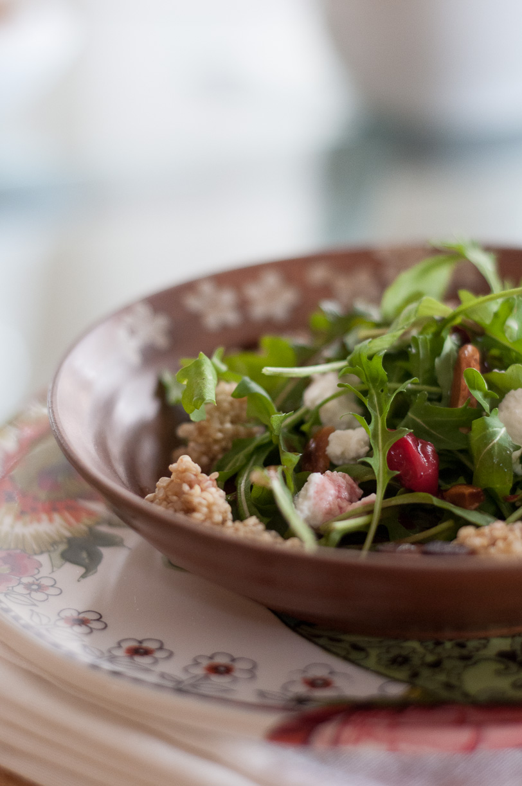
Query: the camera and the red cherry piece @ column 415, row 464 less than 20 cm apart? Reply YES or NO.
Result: NO
